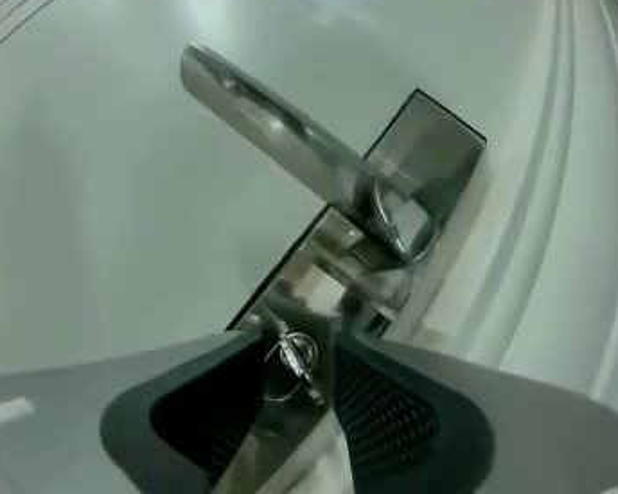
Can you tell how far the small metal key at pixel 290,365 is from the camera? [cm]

It's roughly 13.9 cm from the lens.

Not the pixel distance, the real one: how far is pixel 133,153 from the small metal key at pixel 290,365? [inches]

Best guess: 6.5 in.

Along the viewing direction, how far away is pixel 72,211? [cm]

That's 14.8 cm.

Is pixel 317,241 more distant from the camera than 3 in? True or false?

true

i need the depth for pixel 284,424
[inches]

Pixel 284,424 sits about 5.3 in away.

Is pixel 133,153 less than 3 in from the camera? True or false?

false

